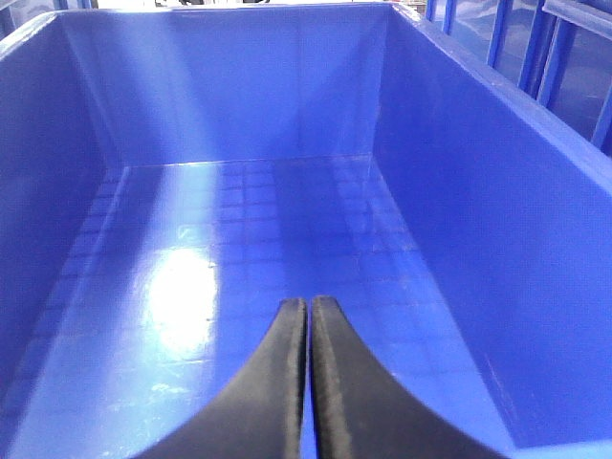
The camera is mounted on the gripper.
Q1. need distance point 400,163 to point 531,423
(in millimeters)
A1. 261 mm or so.

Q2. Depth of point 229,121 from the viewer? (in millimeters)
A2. Point 229,121 sits about 527 mm away.

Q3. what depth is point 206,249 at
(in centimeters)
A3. 42.6 cm from the camera.

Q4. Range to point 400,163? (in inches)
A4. Its depth is about 18.2 in.

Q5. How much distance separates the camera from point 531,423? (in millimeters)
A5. 260 mm.

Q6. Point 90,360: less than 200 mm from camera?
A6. Nope.

